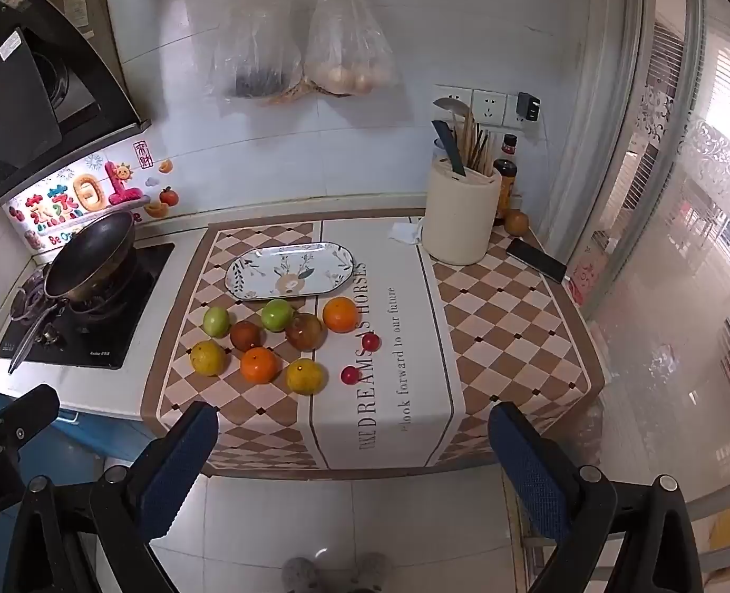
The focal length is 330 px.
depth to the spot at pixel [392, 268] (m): 0.695
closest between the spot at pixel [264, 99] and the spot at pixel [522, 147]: spot at pixel [264, 99]
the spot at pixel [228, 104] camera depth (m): 0.599
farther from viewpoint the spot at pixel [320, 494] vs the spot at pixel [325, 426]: spot at pixel [320, 494]
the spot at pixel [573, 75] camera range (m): 0.539
